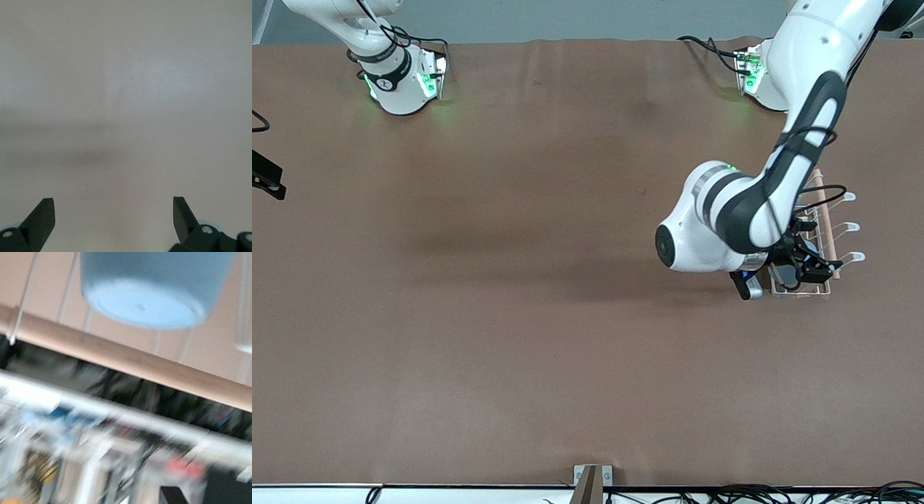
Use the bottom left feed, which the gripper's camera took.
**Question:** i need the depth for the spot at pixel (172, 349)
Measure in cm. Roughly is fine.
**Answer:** 75 cm.

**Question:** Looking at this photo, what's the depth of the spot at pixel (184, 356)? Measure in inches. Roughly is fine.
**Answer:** Roughly 31 in from the viewpoint.

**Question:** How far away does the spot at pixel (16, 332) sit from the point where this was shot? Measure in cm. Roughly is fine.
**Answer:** 19 cm or so.

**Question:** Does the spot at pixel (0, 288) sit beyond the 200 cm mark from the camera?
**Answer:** No.

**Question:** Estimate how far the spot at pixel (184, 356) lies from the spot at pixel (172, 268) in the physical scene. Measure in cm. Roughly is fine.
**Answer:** ~65 cm

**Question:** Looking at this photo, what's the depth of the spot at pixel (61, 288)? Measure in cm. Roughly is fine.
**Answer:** Around 59 cm.

